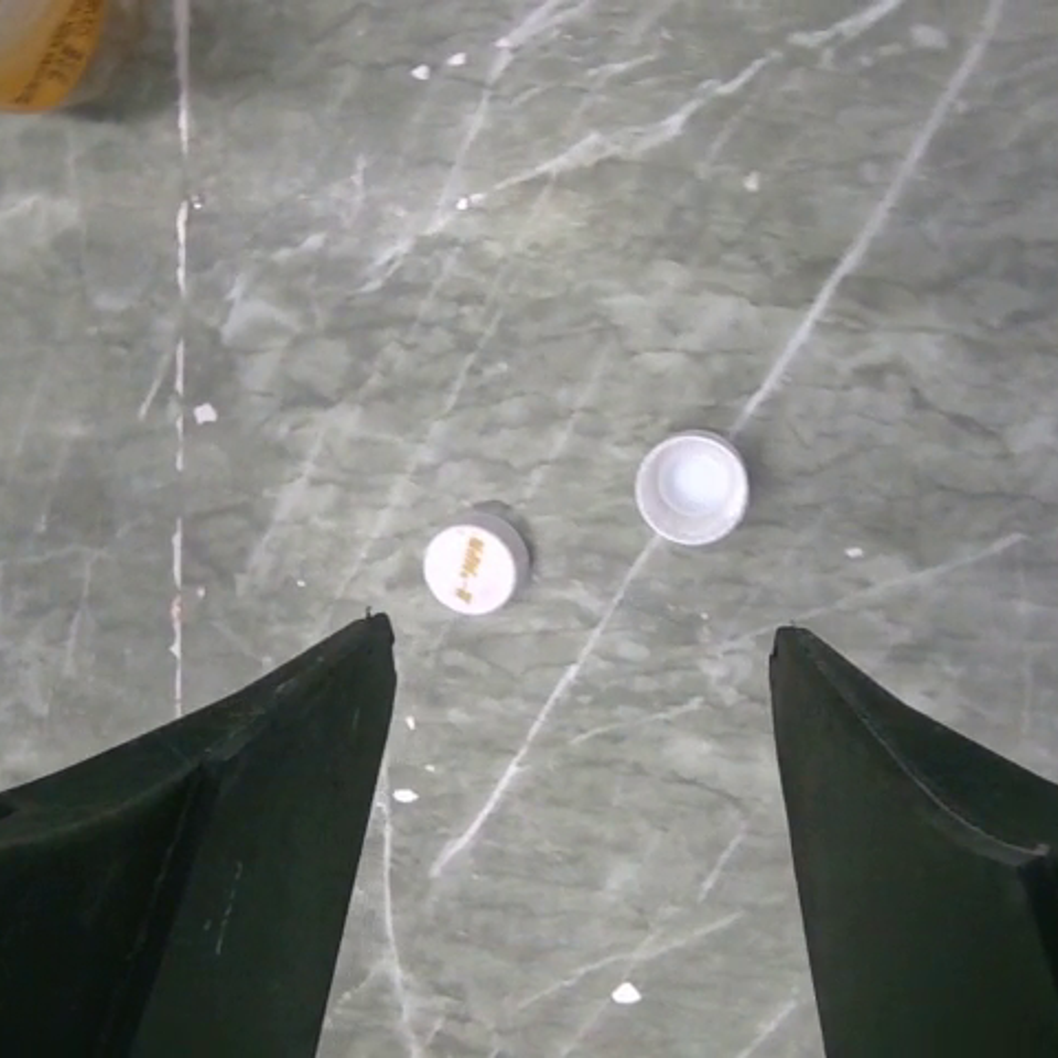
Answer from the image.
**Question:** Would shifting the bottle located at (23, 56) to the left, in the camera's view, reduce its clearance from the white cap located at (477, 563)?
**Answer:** no

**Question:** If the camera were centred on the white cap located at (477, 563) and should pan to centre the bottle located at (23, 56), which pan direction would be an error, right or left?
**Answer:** right

